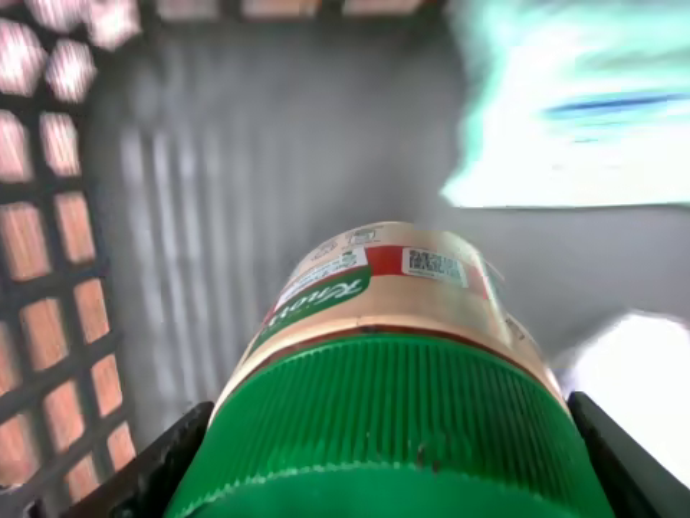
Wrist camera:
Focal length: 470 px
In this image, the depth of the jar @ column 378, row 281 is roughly 8.2 cm.
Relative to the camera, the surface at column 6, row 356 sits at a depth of 16.7 cm.
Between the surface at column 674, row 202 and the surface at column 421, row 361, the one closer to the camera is the surface at column 421, row 361.
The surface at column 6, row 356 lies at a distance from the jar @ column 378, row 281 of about 14.9 cm.
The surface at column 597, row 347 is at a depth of 20.4 cm.
